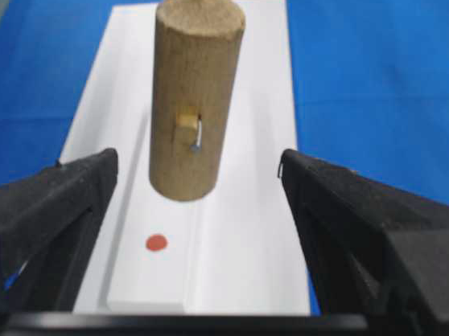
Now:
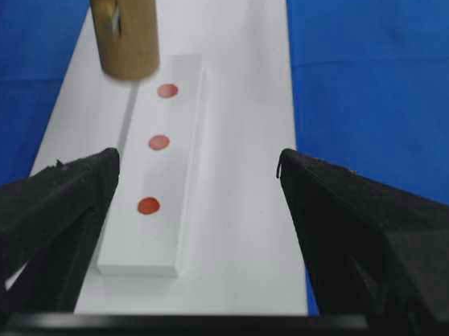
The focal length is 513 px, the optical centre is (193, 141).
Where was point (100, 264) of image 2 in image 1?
[109, 300]
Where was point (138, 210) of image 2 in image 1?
[147, 247]
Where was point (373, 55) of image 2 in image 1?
[375, 95]
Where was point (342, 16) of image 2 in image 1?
[344, 56]
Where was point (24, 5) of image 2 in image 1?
[37, 43]
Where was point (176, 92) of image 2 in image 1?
hidden
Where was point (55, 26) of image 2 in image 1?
[67, 64]
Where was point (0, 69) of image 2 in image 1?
[13, 106]
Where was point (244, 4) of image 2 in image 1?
[249, 44]
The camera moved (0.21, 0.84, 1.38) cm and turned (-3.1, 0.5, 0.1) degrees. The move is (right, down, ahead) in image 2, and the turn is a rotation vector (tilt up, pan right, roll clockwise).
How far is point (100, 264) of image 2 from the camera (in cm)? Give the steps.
Same point in image 1: (109, 300)
Lens distortion: small
With the camera's turn undone = (109, 300) rotated by (3.1, -0.5, -0.1) degrees = (106, 270)
Parallax in x = 106 - 100 = 6 px, too small to triangulate
Depth ≈ 35.4 cm
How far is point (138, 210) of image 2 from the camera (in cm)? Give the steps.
Same point in image 1: (147, 247)
Lens distortion: small
With the camera's turn undone = (147, 247) rotated by (3.1, -0.5, -0.1) degrees = (143, 219)
Parallax in y = 219 - 210 = 9 px, too small to triangulate
Depth ≈ 37.9 cm
